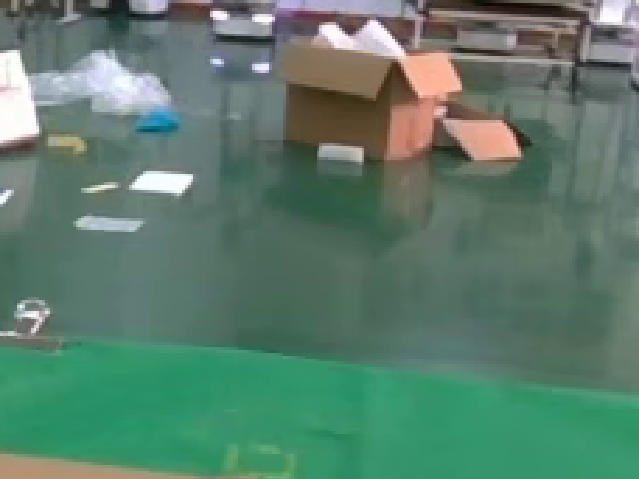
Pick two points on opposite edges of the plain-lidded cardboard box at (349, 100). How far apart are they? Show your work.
True size ≈ 52.9 cm
Edge pixels: (287, 95), (435, 109)
Size in pixels = √((435 - 287)² + (109 - 95)²) = 149 px
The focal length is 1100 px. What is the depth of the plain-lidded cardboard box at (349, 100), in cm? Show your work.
Depth = focal length × true size / size in pixels = 1100 × 52.9 / 149 = 390.5 cm
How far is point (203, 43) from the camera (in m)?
5.266
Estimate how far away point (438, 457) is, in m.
0.642
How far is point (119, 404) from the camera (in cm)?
67.2
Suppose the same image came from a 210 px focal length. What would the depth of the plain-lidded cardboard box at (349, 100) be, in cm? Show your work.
Depth = focal length × true size / size in pixels = 210 × 52.9 / 149 = 74.6 cm
